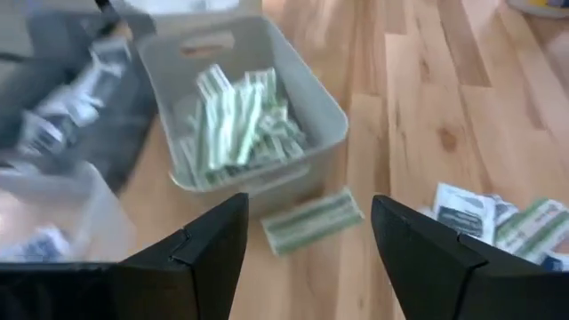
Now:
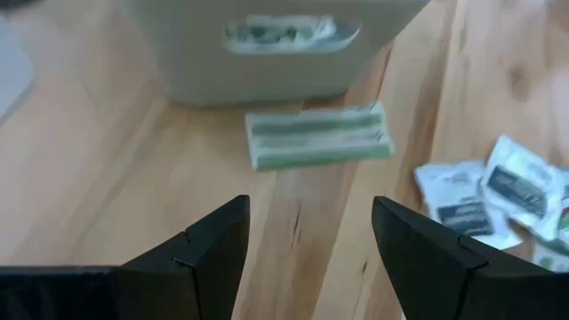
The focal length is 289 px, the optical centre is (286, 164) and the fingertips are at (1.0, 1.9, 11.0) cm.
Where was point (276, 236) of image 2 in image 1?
[299, 294]
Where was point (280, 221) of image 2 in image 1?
[299, 284]
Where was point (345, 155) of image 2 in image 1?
[332, 228]
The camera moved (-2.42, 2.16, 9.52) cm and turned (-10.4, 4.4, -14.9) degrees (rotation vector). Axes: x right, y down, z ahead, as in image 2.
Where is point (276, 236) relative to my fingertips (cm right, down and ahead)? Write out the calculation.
Same point in image 1: (299, 294)
Lens distortion: small
Corrected for the turn = (299, 294) rotated by (10.4, -4.4, 14.9) degrees = (251, 232)
Shift in x = 251 - 276 = -25 px
Pixels from centre = 251 - 286 = -35 px
Depth = (focal length * move right - pixels from centre * move ahead) / shift = (289 * (-2.42) - (-35) * 9.52) / (-25) = (-699.38 - (-333.2)) / (-25) = -366.18 / (-25) = 14.6 cm
Right of the camera = (x - centre x) * depth / focal length = (276 - 286) * 14.6 / 289 = -0.5 cm
Down from the camera = (y - centre y) * depth / focal length = (236 - 164) * 14.6 / 289 = 3.6 cm
Offset = (right, down, depth) - fingertips = (-0.5, 3.6, 14.6) - (1.0, 1.9, 11.0) = (-1.5, 1.7, 3.6) cm
If I closed now, would that point be between the fingertips? no
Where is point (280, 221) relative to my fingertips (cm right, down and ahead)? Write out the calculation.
Same point in image 1: (299, 284)
Lens distortion: small
Corrected for the turn = (299, 284) rotated by (10.4, -4.4, 14.9) degrees = (254, 224)
Shift in x = 254 - 280 = -26 px
Pixels from centre = 254 - 286 = -32 px
Depth = (focal length * move right - pixels from centre * move ahead) / shift = (289 * (-2.42) - (-32) * 9.52) / (-26) = (-699.38 - (-304.64)) / (-26) = -394.74 / (-26) = 15.2 cm
Right of the camera = (x - centre x) * depth / focal length = (280 - 286) * 15.2 / 289 = -0.3 cm
Down from the camera = (y - centre y) * depth / focal length = (221 - 164) * 15.2 / 289 = 3.0 cm
Offset = (right, down, depth) - fingertips = (-0.3, 3.0, 15.2) - (1.0, 1.9, 11.0) = (-1.3, 1.1, 4.2) cm
If I closed now, would that point be between the fingertips? no
